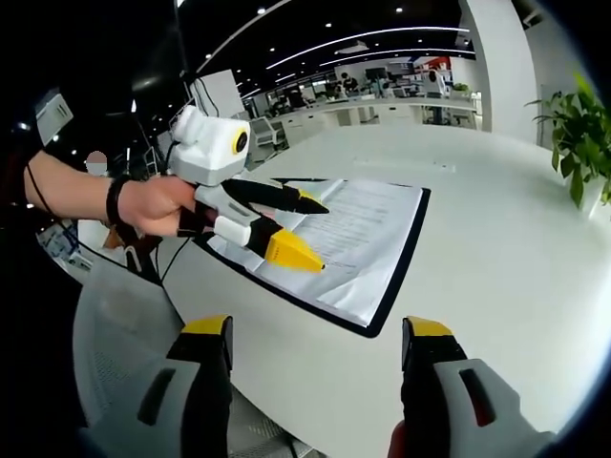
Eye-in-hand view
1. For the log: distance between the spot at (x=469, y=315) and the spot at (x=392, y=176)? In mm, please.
Looks like 358 mm.
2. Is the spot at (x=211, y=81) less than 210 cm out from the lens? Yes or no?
No.
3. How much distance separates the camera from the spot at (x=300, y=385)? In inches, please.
Maybe 6.3 in.
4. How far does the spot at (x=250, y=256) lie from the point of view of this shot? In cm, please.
About 32.8 cm from the camera.
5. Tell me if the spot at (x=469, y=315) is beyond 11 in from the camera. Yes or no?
No.
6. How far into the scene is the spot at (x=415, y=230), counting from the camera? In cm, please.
About 28.5 cm from the camera.
